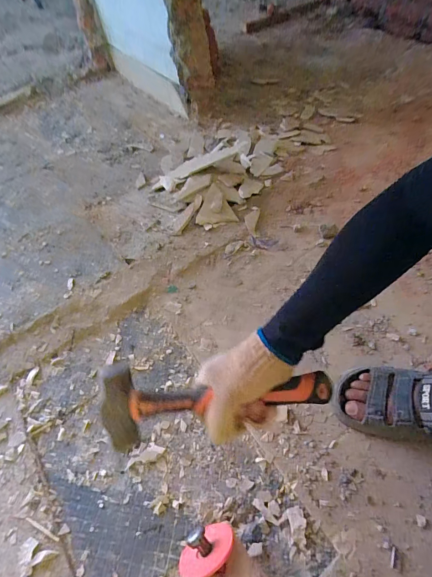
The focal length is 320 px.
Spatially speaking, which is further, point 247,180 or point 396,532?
point 247,180

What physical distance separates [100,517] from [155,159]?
935mm

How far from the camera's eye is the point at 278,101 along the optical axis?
1.204 meters

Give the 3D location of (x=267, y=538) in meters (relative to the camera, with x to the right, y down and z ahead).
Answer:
(0.076, 0.371, 0.468)

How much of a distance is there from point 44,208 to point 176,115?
569 mm

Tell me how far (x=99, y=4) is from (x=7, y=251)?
38.49 inches

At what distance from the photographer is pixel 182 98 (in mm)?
1109

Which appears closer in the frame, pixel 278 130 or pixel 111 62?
pixel 278 130

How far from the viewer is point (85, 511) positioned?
1.663ft

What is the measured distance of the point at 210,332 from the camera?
672 millimetres

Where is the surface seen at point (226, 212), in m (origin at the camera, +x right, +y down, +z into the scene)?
(0.028, -0.198, 0.843)

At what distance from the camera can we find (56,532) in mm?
489

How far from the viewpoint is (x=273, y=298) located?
70.5 cm

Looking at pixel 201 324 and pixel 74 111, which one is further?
pixel 74 111

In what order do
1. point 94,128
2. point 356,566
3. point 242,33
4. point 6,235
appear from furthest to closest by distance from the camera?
point 242,33, point 94,128, point 6,235, point 356,566

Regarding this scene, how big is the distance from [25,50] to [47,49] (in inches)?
5.45

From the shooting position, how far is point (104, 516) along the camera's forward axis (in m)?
0.502

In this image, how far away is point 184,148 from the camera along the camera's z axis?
3.441 ft

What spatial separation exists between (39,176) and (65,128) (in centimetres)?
27.5

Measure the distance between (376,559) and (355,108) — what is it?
126.4 cm

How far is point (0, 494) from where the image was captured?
1.725 ft

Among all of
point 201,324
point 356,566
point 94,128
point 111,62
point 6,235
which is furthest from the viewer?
point 111,62

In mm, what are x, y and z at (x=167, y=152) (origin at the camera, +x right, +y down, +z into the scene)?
(-160, -446, 1064)
